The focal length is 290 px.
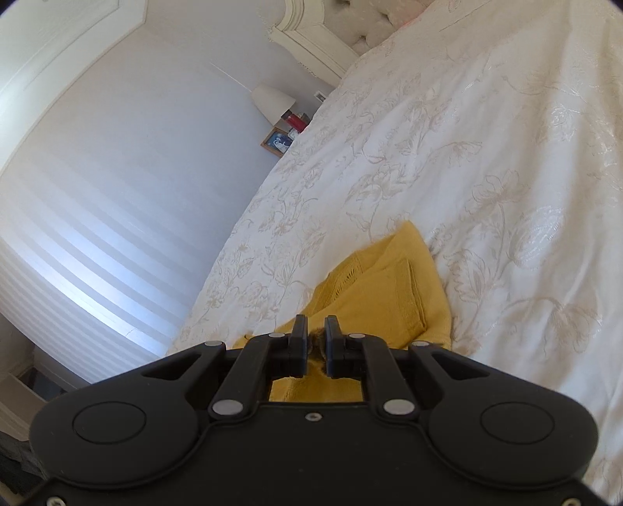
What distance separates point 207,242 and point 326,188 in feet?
3.738

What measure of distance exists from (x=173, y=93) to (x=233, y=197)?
0.760 meters

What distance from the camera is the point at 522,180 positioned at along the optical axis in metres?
0.206

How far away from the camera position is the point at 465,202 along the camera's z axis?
0.259 metres

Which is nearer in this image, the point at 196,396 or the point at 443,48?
the point at 196,396

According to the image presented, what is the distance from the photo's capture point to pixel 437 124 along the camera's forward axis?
13.19 inches

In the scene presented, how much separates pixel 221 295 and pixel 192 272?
0.855 meters

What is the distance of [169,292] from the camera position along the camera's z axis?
137.6cm

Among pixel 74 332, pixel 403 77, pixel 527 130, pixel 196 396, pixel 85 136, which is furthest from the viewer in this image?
pixel 74 332

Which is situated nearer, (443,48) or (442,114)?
(442,114)

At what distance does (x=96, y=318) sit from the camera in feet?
3.869

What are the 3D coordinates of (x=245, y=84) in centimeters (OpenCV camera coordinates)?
(-43.6, -108.3, 156.7)

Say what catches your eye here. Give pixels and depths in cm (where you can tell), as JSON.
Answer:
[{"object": "window blind", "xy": [97, 202]}, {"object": "lamp", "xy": [273, 101], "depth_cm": 143.0}]

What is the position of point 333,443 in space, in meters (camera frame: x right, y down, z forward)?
(0.003, 0.035, 0.047)

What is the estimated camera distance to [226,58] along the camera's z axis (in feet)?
4.644

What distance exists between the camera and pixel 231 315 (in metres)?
0.573

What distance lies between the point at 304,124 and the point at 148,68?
1.078m

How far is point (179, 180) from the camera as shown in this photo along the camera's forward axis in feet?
4.643
